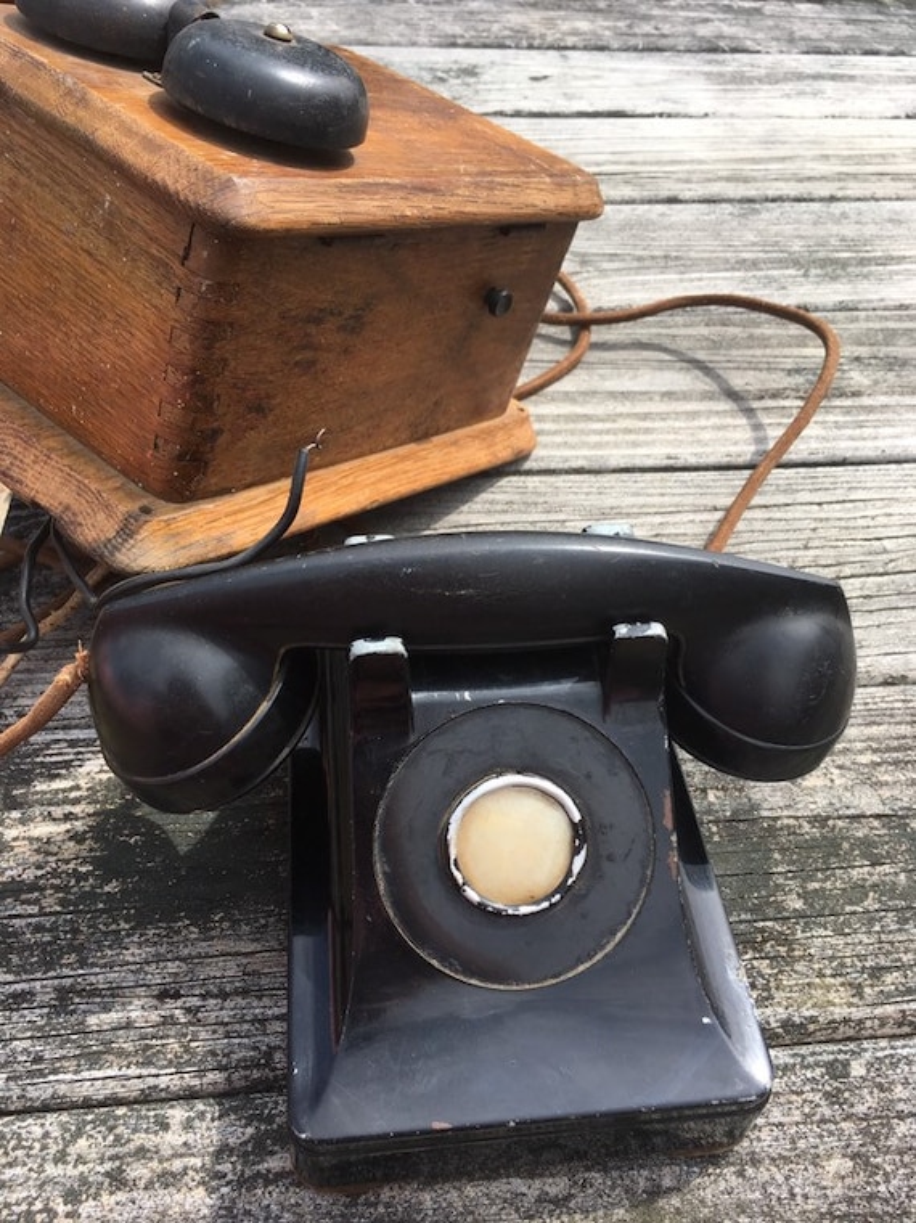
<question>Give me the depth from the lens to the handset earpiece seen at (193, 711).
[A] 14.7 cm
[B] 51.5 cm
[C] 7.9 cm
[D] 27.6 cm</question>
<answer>B</answer>
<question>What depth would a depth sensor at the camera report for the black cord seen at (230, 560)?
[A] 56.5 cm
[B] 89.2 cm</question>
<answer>A</answer>
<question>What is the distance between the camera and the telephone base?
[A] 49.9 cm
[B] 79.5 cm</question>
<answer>A</answer>
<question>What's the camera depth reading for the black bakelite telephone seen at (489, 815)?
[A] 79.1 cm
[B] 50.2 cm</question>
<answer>B</answer>
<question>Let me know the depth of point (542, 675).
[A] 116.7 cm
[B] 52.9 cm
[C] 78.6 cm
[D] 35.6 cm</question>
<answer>B</answer>
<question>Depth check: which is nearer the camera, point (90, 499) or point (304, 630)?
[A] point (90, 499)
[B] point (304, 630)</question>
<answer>B</answer>
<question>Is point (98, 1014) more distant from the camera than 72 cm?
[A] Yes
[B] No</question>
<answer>B</answer>
